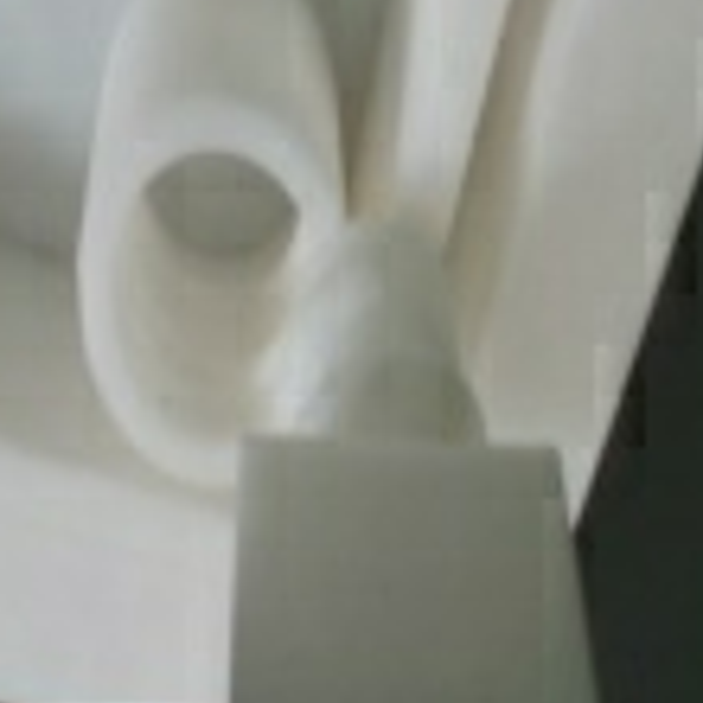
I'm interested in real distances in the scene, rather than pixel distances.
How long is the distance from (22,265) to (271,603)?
7.8cm

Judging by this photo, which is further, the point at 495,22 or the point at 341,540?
the point at 495,22

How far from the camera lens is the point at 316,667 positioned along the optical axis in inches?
2.95

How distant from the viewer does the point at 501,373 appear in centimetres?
13.0

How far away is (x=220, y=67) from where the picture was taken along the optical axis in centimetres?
11.8

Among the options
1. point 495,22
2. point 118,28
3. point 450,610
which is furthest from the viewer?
point 118,28

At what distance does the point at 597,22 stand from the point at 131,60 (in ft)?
0.183

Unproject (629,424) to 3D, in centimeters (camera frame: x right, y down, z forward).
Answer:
(4.7, 0.7, 16.9)

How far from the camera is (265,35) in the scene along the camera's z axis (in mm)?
123

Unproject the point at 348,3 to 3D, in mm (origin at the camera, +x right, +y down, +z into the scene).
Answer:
(0, -26, 135)

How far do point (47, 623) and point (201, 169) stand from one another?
0.040m

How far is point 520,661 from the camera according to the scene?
0.250 feet

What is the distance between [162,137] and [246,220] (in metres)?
0.027

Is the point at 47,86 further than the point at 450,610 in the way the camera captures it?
Yes

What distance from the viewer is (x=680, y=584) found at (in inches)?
7.21

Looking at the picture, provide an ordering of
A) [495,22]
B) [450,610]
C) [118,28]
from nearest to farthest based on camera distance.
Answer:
[450,610]
[495,22]
[118,28]

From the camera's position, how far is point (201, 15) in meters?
0.122

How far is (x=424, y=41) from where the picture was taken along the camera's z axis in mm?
120

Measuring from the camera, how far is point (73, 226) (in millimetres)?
142

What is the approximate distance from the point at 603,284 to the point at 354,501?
0.057 metres

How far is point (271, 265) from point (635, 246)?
0.049 meters

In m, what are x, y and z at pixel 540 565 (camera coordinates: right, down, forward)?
(0.015, 0.009, 0.079)
